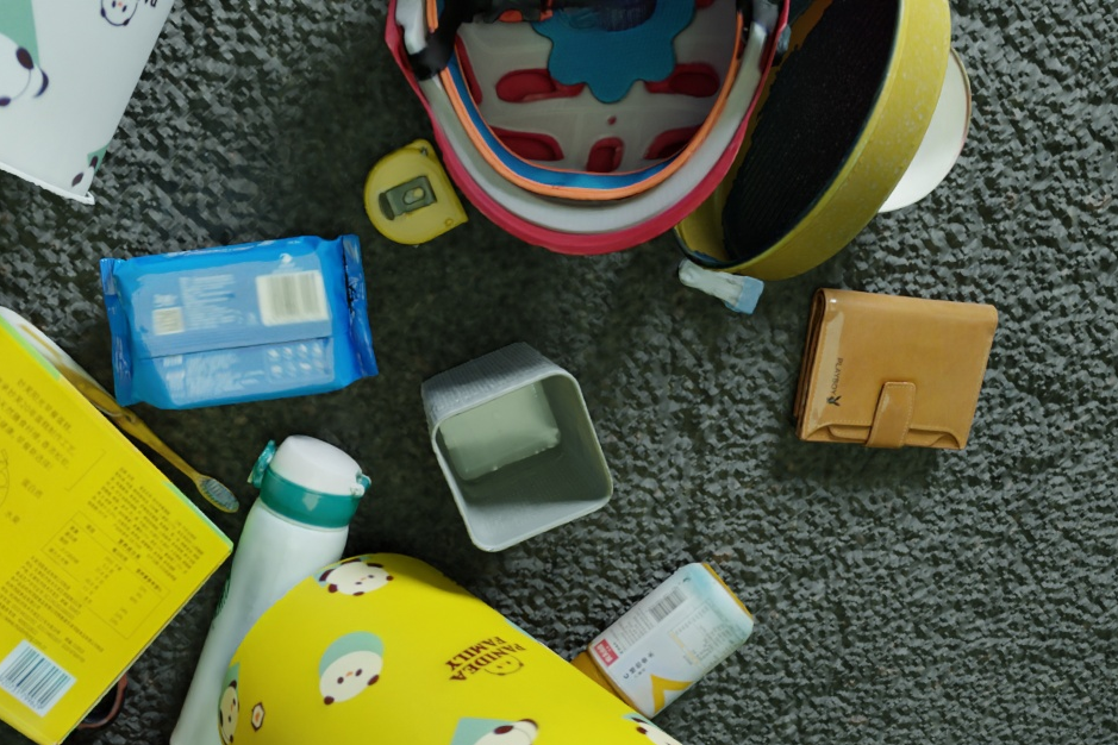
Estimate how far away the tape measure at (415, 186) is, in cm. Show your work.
Endpoints: (387, 154), (430, 240)
Physical size ≈ 5.9 cm
Size in the image = √((430 - 387)² + (240 - 154)²) = 96 px
Focal length ≈ 1090 px
Depth = focal length × physical size / size in the image = 1090 × 5.9 / 96 = 67.0 cm
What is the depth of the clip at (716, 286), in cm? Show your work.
Endpoints: (677, 275), (759, 299)
Physical size ≈ 5.7 cm
Size in the image = √((759 - 677)² + (299 - 275)²) = 85 px
Depth = focal length × physical size / size in the image = 1090 × 5.7 / 85 = 73.1 cm
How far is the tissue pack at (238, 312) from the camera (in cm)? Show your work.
Endpoints: (110, 336), (366, 306)
Physical size ≈ 15.5 cm
Size in the image = √((366 - 110)² + (336 - 306)²) = 258 px
Depth = focal length × physical size / size in the image = 1090 × 15.5 / 258 = 65.5 cm
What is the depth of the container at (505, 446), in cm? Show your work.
Endpoints: (481, 355), (553, 528)
Physical size ≈ 11.6 cm
Size in the image = √((553 - 481)² + (528 - 355)²) = 187 px
Depth = focal length × physical size / size in the image = 1090 × 11.6 / 187 = 67.6 cm
